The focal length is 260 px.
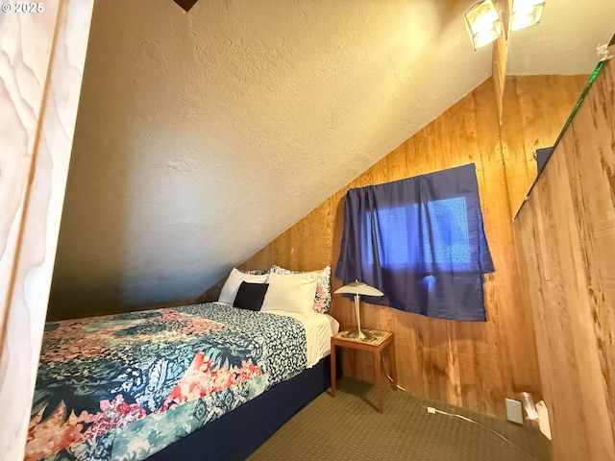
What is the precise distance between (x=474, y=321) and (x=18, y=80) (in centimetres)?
230

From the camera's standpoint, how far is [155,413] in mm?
1092

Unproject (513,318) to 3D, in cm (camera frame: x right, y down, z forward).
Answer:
(141, 60, 174)

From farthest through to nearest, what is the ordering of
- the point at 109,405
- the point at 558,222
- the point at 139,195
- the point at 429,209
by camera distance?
the point at 429,209, the point at 139,195, the point at 109,405, the point at 558,222

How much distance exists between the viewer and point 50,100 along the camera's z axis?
13.3 inches

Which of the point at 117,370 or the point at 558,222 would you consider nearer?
the point at 558,222

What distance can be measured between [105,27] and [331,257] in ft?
7.21

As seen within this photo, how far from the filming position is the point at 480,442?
4.97 feet

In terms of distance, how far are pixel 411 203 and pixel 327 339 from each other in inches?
53.6

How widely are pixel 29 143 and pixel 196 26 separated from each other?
101 centimetres

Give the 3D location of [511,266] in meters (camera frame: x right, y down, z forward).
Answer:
(1.42, 0.25, 1.78)

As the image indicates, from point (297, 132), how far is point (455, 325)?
1.83 meters

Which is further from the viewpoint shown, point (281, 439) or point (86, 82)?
point (281, 439)

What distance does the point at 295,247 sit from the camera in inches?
113

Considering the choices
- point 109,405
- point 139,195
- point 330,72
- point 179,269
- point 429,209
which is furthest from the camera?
point 179,269

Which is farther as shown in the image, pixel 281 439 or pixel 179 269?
pixel 179 269

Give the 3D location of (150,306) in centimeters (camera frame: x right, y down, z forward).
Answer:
(-193, 94, 313)

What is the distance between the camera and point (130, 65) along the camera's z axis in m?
1.09

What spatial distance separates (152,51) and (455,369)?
264cm

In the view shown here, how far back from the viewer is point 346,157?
2.19 meters

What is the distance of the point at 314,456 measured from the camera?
1422 millimetres

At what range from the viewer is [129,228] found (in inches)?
75.9

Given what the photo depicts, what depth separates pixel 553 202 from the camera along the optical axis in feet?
2.47
